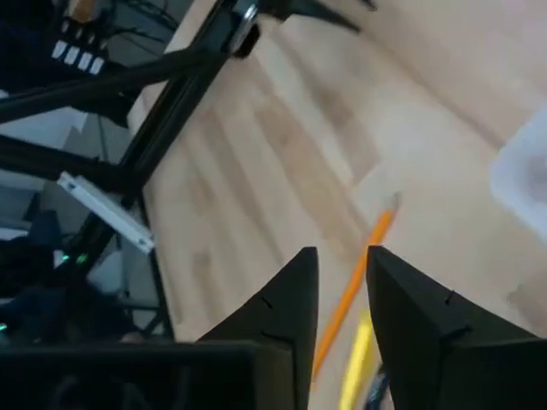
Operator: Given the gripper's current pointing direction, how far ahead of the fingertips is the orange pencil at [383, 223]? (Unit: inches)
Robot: Approx. 6.0 inches
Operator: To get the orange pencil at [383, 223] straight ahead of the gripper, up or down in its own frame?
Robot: Down
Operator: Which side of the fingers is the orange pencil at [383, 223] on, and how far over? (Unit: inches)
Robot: Right 1.6 inches
